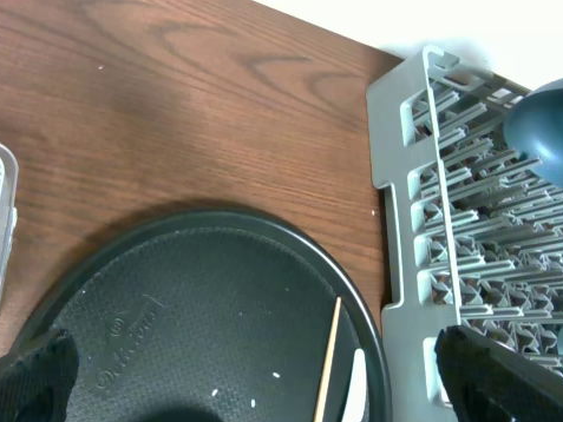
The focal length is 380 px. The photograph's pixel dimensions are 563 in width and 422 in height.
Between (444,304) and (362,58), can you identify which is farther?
(362,58)

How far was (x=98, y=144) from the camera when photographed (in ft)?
1.167

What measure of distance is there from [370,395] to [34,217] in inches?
14.74

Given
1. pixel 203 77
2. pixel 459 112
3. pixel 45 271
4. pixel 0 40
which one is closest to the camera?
pixel 45 271

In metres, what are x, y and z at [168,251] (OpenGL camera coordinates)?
(-0.108, -0.039, -0.358)

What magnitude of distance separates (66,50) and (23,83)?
0.057 metres

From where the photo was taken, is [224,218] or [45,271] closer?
[45,271]

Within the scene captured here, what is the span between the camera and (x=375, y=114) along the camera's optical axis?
535 millimetres

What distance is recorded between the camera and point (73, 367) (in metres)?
0.091

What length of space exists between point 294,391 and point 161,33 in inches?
16.15

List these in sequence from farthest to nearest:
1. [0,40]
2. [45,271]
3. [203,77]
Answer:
[203,77], [0,40], [45,271]

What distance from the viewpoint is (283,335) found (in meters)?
0.391

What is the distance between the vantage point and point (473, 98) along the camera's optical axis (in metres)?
0.575

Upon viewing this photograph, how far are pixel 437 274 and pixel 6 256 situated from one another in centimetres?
39.9

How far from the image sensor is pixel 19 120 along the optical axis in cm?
32.7

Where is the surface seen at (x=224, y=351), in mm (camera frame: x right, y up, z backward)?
(-54, -133, -357)

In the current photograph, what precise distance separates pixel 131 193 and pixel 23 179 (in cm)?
9.1

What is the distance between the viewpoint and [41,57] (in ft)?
1.155

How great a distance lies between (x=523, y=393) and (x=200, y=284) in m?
0.320

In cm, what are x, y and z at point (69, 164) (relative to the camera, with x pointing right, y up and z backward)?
(-19.4, 4.3, -33.7)

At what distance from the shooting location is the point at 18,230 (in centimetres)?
30.4

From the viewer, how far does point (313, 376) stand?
39.3 cm
